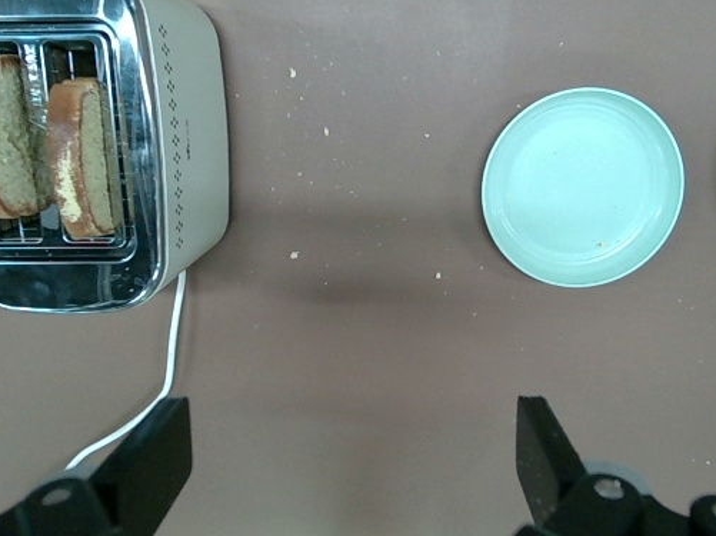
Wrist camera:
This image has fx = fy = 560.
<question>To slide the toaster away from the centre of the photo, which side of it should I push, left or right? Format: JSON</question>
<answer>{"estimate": "right"}</answer>
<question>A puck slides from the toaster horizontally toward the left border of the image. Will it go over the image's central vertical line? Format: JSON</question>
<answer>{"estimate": "no"}</answer>
